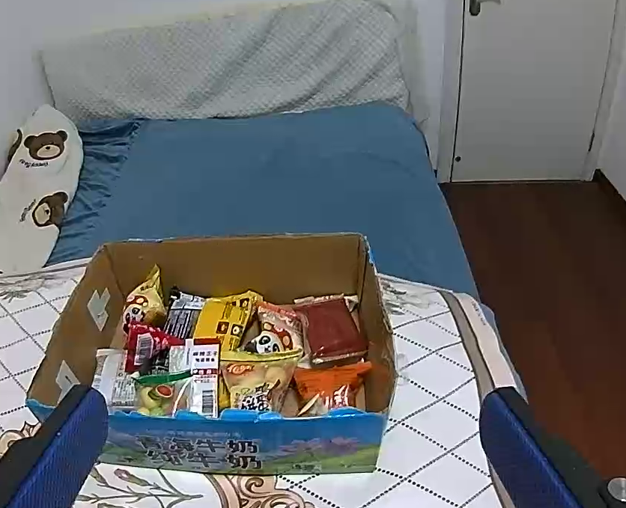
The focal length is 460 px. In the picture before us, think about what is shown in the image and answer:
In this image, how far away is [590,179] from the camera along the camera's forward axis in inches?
82.06

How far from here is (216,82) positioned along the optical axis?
1.678m

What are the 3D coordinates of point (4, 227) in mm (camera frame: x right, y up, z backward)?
(-936, 82, -1189)

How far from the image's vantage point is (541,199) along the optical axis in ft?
6.519

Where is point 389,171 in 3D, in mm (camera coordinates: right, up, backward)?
(234, 250, -1388)

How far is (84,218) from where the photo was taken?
4.337 ft

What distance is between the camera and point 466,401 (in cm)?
47.6

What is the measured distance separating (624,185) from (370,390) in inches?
80.38

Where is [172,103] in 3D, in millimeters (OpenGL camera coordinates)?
(-552, 598, -1716)

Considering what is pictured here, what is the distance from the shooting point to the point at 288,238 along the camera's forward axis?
53.7 cm

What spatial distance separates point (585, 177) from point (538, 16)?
0.916 meters

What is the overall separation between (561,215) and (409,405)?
178.3 cm

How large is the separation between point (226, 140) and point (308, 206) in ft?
1.658

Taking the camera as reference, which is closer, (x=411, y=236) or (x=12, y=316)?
(x=12, y=316)

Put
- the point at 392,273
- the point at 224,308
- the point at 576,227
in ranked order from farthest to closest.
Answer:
the point at 576,227
the point at 392,273
the point at 224,308

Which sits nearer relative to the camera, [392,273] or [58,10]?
[392,273]

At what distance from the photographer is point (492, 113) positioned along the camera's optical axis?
1.870 metres

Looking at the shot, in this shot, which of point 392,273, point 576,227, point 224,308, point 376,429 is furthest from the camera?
point 576,227

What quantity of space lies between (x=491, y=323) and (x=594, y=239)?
1.496 meters

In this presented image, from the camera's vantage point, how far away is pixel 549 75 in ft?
5.687

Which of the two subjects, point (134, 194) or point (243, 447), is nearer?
point (243, 447)

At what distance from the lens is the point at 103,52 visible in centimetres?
158.0

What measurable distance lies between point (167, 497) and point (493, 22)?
6.171 feet
